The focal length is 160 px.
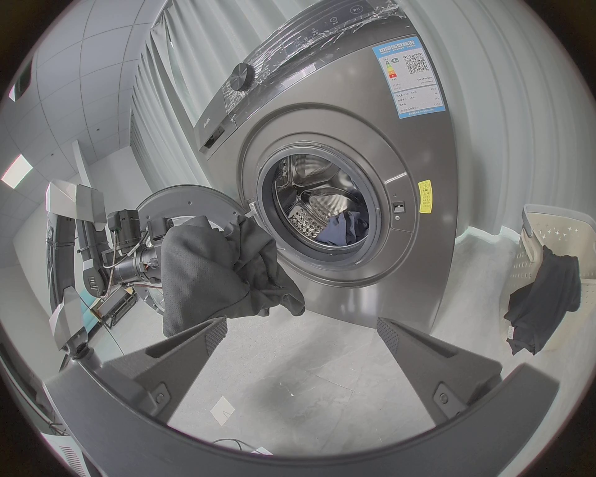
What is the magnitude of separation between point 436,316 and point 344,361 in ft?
1.05

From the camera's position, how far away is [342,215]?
519 millimetres

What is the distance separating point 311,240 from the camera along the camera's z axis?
0.52 m

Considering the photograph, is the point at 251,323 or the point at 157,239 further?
the point at 251,323

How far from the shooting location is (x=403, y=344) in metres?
0.07

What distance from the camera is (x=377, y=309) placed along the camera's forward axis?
419mm

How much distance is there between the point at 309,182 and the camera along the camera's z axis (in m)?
0.65

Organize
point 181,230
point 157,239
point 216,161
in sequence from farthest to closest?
point 216,161
point 157,239
point 181,230

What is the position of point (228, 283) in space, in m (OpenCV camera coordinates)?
(-0.080, 0.053, 0.173)

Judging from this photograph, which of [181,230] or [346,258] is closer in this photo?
[181,230]

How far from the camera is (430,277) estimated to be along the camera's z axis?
272 millimetres

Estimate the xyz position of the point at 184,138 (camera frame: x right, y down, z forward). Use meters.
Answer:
(-0.930, -0.817, 1.017)

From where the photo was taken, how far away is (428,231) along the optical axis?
23.1 centimetres

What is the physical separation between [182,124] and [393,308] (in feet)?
5.76

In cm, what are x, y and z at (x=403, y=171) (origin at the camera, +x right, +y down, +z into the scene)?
(16.0, -10.1, 20.8)

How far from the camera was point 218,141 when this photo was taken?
0.37 metres

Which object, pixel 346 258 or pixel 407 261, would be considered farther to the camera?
pixel 346 258

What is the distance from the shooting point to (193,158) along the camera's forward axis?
3.688 feet

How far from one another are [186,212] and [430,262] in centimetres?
58.0

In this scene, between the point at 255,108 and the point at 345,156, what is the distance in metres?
0.20

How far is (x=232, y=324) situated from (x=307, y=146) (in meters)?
0.90

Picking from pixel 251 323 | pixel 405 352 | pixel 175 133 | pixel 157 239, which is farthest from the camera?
pixel 175 133

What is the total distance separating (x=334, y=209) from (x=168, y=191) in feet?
1.96
